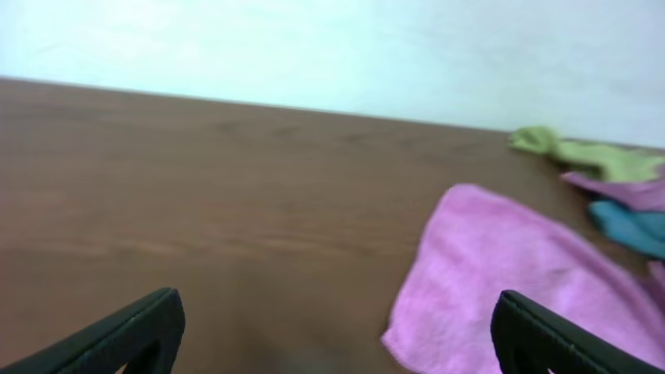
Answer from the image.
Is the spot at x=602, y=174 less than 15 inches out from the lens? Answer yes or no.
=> no
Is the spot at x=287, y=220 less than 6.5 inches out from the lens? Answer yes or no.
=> no
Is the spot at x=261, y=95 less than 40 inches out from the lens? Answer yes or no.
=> yes
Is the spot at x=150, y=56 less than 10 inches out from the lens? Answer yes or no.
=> no
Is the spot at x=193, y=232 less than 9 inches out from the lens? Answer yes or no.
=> no
